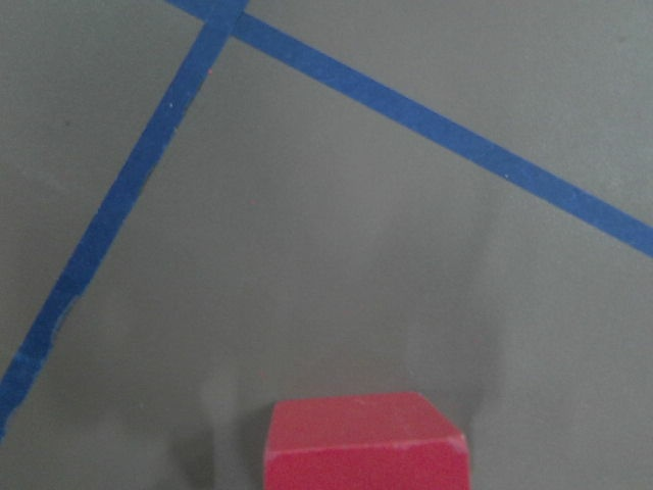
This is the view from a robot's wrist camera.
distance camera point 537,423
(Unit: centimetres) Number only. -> 16.4
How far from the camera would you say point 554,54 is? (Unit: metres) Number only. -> 0.173
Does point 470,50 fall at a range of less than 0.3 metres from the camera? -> yes
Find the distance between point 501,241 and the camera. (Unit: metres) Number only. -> 0.167
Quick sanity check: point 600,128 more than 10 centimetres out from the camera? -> yes
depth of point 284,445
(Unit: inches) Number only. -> 4.5
